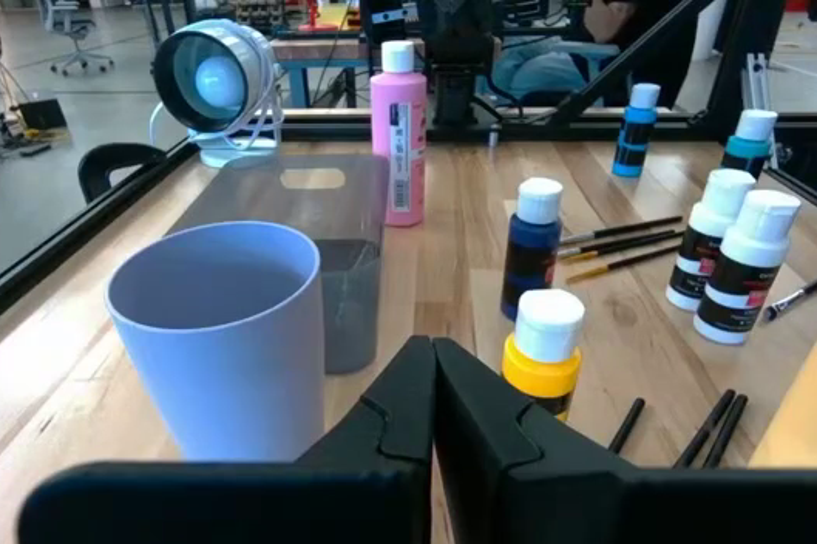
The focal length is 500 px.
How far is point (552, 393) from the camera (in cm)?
21.6
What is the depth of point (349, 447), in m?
0.06
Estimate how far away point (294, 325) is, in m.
0.17
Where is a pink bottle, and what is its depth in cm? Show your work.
Position in the image: (400, 84)
Edges: (398, 40), (398, 224)
Span in the image = 224 - 40 = 184 px
Physical span ~ 16.5 cm
Distance = focal length * physical span / span in the image = 500 * 16.5 / 184 = 44.8 cm
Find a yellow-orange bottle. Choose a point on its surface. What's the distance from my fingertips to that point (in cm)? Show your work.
Where the fingertips would meet: pixel (433, 369), depth ~ 11.0 cm
Yellow-orange bottle: pixel (541, 363), depth ~ 21.2 cm
Ahead = object depth - fingertip depth = 21.2 - 11.0 = 10.2 cm
Right of the fingertips ~ 5.5 cm
Down from the fingertips ~ 1.5 cm
Total distance = sqrt(ahead**2 + right**2 + down**2) = sqrt(10.2**2 + 5.5**2 + 1.5**2) = 11.7 cm
